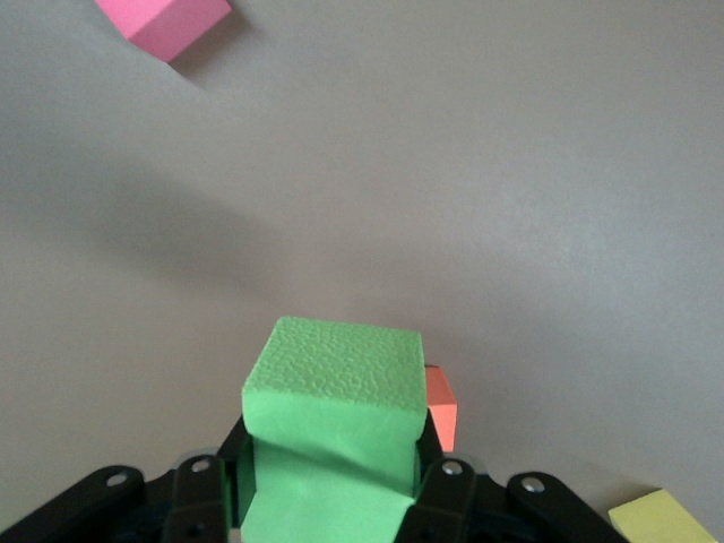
### Which one is closer up, pixel (x=548, y=244) or the green block at (x=334, y=420)?
The green block at (x=334, y=420)

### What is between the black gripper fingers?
The green block is between the black gripper fingers.

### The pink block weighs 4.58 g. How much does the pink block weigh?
4.58 g

### Camera-to-pixel (x=657, y=510) range?
0.408 m

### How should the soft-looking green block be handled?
Grip gently, without squeezing hard

### Camera-to-pixel (x=460, y=420) range?
0.394 m

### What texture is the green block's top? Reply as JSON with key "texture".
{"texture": "bumpy"}

